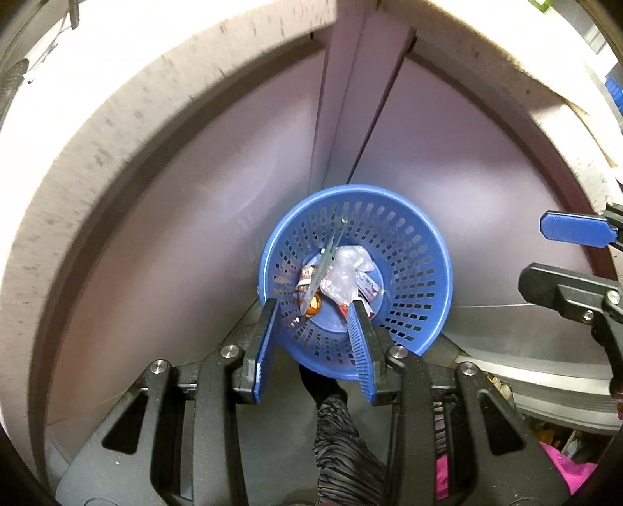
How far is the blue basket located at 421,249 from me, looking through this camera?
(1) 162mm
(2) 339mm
2
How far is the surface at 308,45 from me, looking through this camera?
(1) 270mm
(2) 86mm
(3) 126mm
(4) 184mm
3
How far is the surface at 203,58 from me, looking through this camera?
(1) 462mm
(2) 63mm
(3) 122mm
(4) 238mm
2
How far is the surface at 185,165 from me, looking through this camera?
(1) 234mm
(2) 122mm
2
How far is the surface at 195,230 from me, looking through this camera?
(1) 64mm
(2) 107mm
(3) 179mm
3
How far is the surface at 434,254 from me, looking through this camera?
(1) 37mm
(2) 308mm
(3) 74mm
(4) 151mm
2
